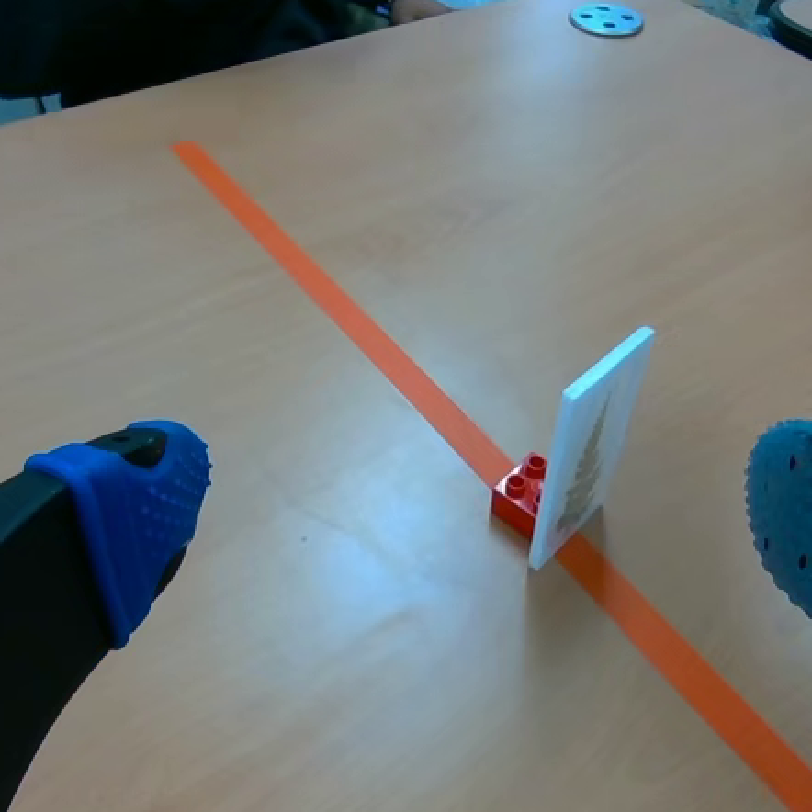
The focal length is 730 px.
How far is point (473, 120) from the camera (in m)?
0.591
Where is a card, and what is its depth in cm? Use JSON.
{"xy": [596, 405], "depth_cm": 28.2}
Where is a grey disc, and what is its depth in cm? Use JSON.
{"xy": [601, 19], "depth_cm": 73.1}
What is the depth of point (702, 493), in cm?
36.8
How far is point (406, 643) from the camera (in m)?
0.310
